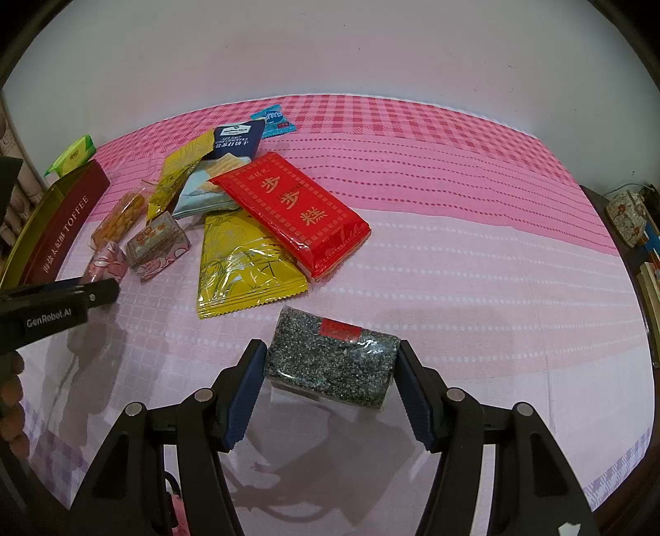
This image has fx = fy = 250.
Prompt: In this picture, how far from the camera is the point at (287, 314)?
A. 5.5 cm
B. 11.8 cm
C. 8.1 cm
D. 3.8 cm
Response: B. 11.8 cm

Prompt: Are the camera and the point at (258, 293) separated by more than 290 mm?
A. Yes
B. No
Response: B. No

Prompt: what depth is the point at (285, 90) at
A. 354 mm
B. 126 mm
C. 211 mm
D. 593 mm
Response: A. 354 mm

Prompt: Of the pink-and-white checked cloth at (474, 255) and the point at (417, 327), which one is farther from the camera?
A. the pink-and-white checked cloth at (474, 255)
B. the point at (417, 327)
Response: A. the pink-and-white checked cloth at (474, 255)

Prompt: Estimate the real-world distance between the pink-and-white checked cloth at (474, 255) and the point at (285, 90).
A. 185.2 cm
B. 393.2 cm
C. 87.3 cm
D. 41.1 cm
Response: D. 41.1 cm

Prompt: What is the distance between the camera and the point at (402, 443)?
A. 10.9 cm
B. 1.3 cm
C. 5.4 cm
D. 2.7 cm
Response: A. 10.9 cm

